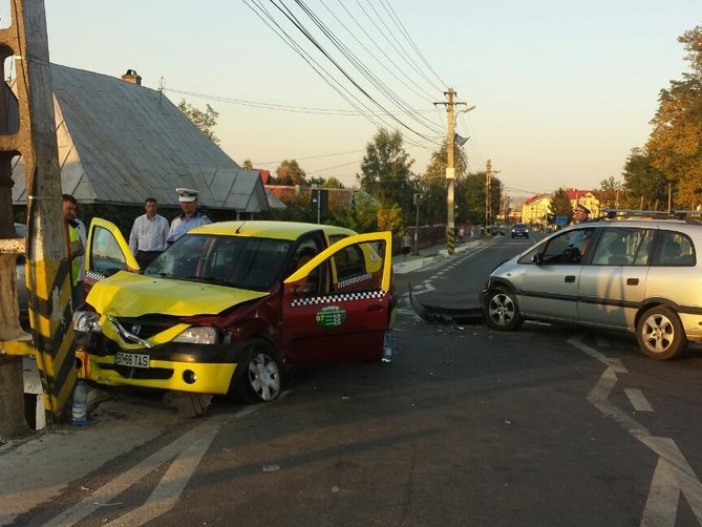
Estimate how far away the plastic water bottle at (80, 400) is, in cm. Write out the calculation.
Opposite edges: (80, 380), (79, 426)
Real span ~ 36.1 cm
Span in pixels = sqrt((80 - 79)**2 + (426 - 380)**2) = 46 px
Focal length ~ 730 px
Depth = focal length * real span / span in pixels = 730 * 36.1 / 46 = 572.9 cm
